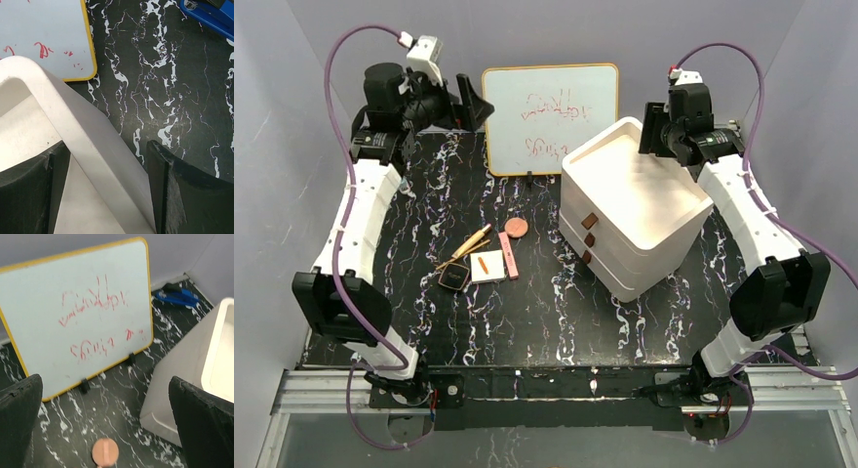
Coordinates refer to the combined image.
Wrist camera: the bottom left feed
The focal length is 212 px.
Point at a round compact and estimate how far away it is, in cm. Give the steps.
Position in the image: (105, 452)
Endpoints: (91, 452), (118, 452)
Size in the image = 118 - 91 = 27 px
Physical size ≈ 5.9 cm
Distance = focal length * physical size / size in the image = 212 * 5.9 / 27 = 46.3 cm
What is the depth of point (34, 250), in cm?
40.7
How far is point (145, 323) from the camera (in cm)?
56.3
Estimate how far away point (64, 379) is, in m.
0.474
